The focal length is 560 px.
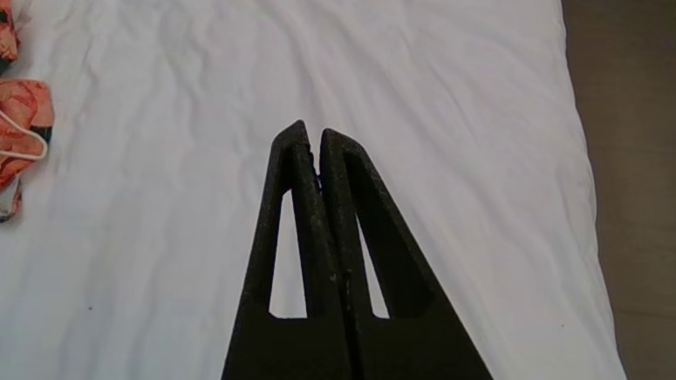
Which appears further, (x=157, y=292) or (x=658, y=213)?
(x=658, y=213)

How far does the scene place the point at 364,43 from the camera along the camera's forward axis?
69.5 centimetres

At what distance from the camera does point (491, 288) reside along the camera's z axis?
56.1 cm

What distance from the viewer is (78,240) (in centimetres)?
53.8

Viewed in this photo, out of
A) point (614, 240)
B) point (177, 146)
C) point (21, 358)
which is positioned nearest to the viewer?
point (21, 358)

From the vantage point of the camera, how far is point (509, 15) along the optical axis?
754 millimetres

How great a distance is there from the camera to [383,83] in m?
0.667

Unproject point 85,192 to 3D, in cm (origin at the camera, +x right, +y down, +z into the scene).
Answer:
(-26.6, 0.2, 56.4)

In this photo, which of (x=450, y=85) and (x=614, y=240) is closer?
(x=450, y=85)

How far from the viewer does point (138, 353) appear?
1.618 feet

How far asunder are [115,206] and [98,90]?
0.525 feet

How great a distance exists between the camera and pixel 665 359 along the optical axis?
3.989ft

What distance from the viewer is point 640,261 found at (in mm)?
1313

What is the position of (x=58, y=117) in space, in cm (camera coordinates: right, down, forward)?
(-32.0, -8.3, 60.4)

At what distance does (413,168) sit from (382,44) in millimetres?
180

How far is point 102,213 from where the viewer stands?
55.5 centimetres

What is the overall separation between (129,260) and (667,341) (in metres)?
1.146

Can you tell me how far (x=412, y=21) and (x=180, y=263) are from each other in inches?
16.63

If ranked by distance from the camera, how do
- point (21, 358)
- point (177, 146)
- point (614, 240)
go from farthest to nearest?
point (614, 240)
point (177, 146)
point (21, 358)

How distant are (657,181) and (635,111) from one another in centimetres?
20.1

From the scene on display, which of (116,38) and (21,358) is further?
(116,38)

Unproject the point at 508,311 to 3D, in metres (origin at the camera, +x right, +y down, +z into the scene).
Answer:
(0.157, 0.114, 0.553)

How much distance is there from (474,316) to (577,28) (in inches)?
52.35
